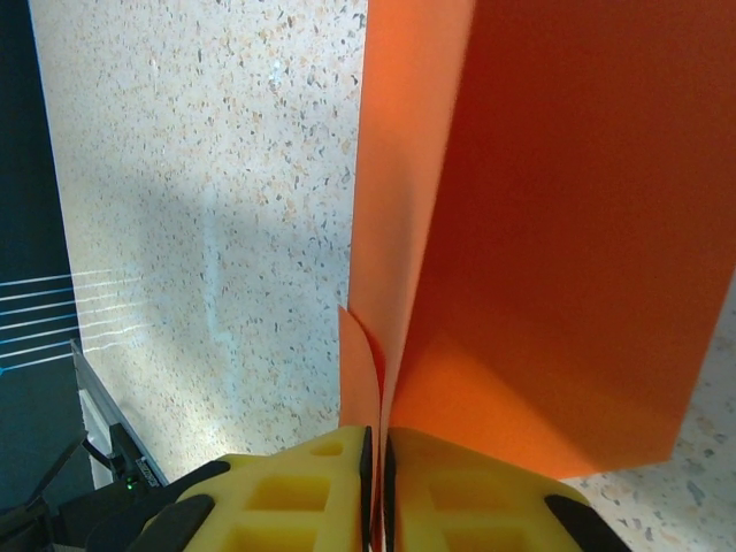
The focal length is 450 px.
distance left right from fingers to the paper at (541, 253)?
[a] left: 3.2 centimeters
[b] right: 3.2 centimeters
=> [b] right: 3.2 centimeters
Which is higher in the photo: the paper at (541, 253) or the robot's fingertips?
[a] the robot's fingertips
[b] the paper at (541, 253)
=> [b] the paper at (541, 253)
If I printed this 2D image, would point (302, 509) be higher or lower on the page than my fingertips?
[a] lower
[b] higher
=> [a] lower
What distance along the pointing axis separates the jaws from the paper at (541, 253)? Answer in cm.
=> 1.2 centimeters
